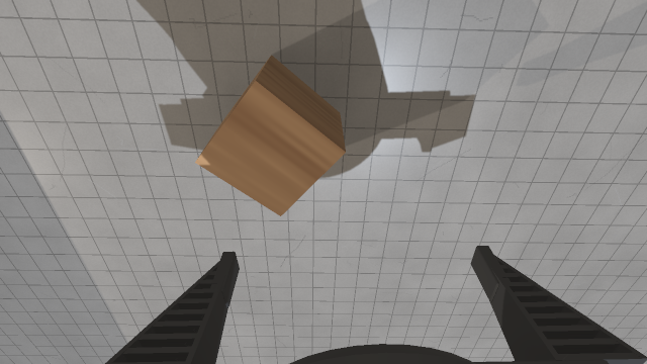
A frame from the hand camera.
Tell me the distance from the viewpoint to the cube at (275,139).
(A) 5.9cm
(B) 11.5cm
B
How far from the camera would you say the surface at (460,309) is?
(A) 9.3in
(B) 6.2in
A
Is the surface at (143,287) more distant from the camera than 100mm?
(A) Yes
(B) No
A
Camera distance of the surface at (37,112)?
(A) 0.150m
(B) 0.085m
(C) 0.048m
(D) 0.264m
A
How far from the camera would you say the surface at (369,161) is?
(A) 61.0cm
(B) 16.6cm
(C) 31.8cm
B
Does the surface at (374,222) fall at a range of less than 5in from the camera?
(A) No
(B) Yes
A
